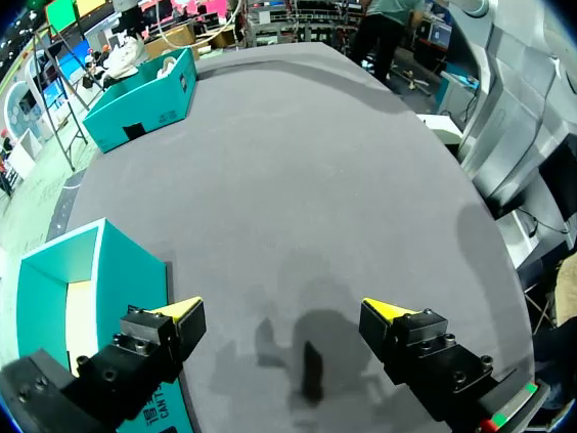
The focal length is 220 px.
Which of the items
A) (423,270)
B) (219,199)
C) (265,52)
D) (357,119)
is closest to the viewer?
(423,270)

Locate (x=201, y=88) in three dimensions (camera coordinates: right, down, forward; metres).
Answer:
(-0.291, -0.427, 0.587)

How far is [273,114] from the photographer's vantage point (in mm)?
464

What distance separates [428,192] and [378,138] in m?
0.157

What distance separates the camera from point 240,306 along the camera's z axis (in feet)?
0.843

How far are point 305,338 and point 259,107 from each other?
492 millimetres

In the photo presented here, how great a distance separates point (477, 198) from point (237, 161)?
0.500 m

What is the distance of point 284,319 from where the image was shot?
247 mm

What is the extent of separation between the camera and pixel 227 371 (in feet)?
0.696

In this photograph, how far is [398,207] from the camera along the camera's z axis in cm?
32.3

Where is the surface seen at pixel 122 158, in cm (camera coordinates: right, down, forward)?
(-44.1, -15.9, 43.5)

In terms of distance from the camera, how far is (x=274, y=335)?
23.7 cm

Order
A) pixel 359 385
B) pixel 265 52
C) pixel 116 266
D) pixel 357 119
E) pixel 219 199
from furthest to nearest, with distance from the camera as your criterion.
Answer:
pixel 265 52, pixel 357 119, pixel 219 199, pixel 359 385, pixel 116 266

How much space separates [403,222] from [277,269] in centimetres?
20.7

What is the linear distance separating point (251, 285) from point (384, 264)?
184 mm

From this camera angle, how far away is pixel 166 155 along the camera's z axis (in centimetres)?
41.7

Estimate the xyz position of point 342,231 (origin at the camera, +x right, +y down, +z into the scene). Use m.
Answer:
(0.077, 0.022, 0.306)

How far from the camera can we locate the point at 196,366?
0.698ft

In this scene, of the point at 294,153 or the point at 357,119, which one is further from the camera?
the point at 357,119

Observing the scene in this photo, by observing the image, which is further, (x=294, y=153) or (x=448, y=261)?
(x=294, y=153)

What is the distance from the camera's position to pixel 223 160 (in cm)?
39.2

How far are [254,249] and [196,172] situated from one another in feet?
0.651

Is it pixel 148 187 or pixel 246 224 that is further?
pixel 148 187
